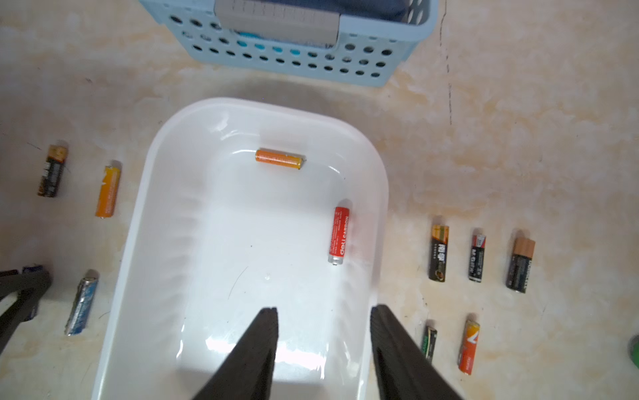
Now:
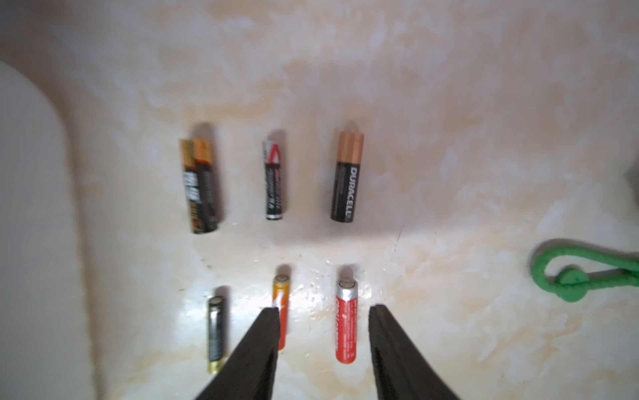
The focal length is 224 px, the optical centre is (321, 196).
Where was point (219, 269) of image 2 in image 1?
[431, 307]
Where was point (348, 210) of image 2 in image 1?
[525, 285]
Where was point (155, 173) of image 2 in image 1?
[407, 238]
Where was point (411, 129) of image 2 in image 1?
[554, 243]
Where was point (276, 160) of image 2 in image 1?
[483, 246]
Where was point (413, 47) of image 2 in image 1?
[556, 198]
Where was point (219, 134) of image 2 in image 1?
[447, 223]
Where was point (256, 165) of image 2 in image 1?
[464, 245]
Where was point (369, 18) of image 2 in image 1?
[534, 179]
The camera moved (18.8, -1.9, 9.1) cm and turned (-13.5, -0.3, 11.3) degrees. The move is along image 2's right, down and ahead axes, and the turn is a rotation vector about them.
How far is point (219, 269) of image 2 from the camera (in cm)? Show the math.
Same point in image 1: (431, 307)
Lens distortion: small, but non-square pixels can throw off triangulation
Depth by eye ≈ 14.3 cm
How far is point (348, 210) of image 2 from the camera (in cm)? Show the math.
Same point in image 1: (525, 285)
Lens distortion: small
Corrected for the turn = (525, 285) rotated by (13.5, 0.3, -11.3) degrees = (526, 190)
Parallax in x = 526 − 348 = 178 px
Pixels from centre = 526 − 321 = 205 px
Depth = (focal length × move right − pixels from centre × move ahead) / parallax = (224 × 18.8 − 205 × 9.1) / 178 = (4211.2 − 1865.5) / 178 = 2345.7 / 178 = 13.2 cm
